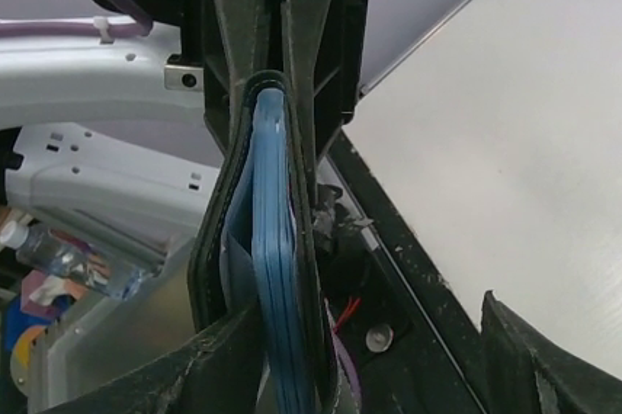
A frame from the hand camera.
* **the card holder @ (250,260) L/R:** left
